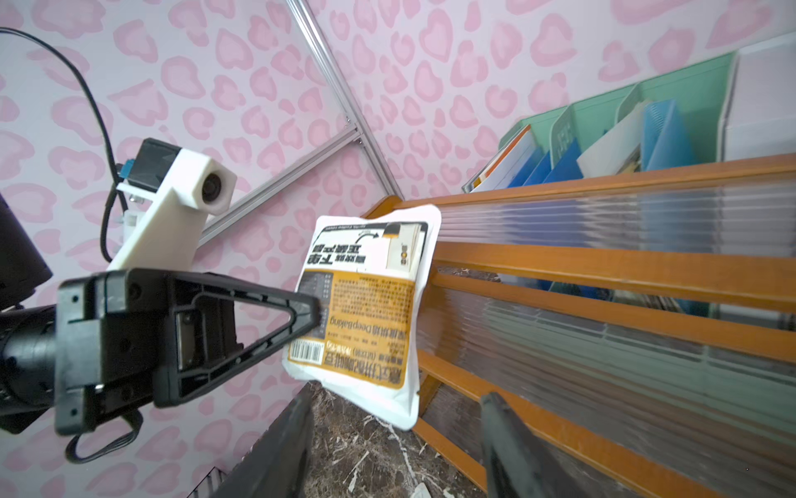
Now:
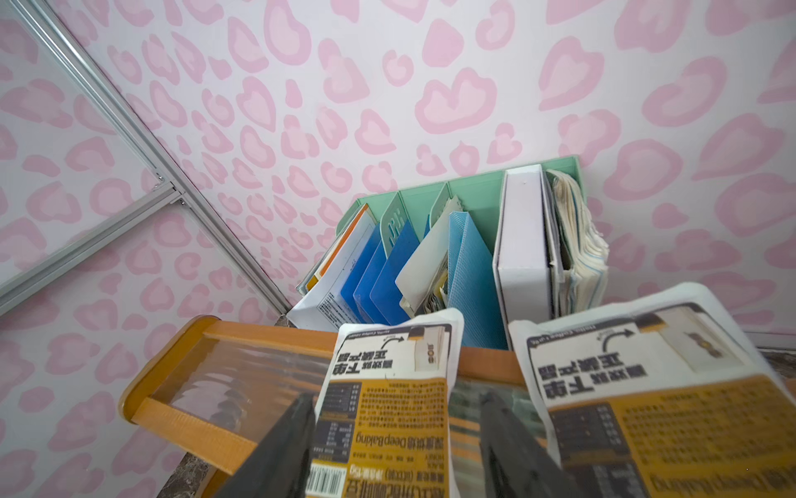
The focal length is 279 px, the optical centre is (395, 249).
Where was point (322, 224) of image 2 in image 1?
[475, 156]
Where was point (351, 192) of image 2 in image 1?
[513, 115]
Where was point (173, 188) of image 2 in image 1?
[355, 129]
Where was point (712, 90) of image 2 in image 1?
out of view
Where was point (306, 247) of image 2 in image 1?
[453, 183]
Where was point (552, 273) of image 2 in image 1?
out of view
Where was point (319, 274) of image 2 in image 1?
[484, 176]
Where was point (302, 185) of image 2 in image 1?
[463, 115]
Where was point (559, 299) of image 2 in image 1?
out of view
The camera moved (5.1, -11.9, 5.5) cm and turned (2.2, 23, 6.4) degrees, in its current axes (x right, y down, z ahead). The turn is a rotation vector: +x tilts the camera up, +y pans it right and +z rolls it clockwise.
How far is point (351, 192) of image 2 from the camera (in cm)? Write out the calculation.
In image 1: (513, 115)
Lens distortion: small, but non-square pixels can throw off triangulation
Depth by eye: about 48.8 cm
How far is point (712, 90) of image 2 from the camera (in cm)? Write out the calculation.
In image 1: out of view, so can't triangulate
Depth by eye: about 26.5 cm
